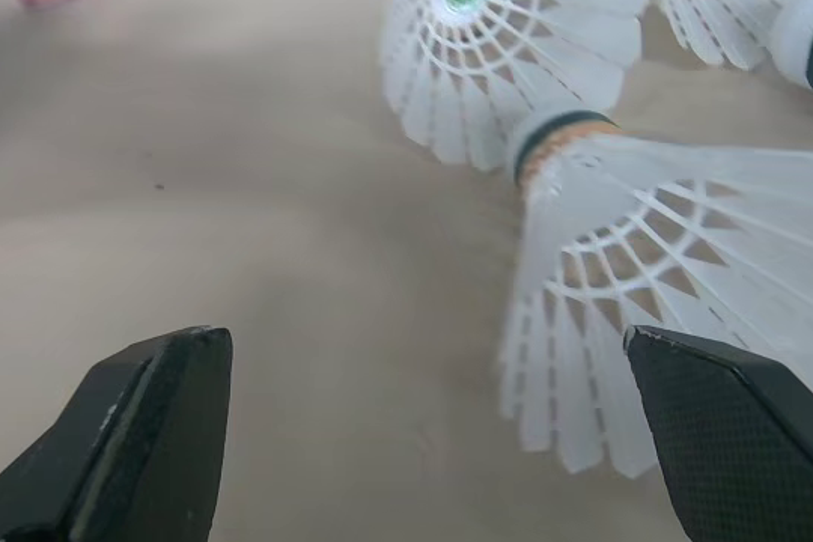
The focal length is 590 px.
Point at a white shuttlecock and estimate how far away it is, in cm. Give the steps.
Pixel: (511, 17)
Endpoints: (381, 48), (640, 48)
Apparent size = 640 − 381 = 259 px
True size ≈ 7.2 cm
Depth = focal length × true size / apparent size = 590 × 7.2 / 259 = 16.4 cm
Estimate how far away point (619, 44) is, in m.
0.150
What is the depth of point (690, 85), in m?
0.160
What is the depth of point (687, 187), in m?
0.124
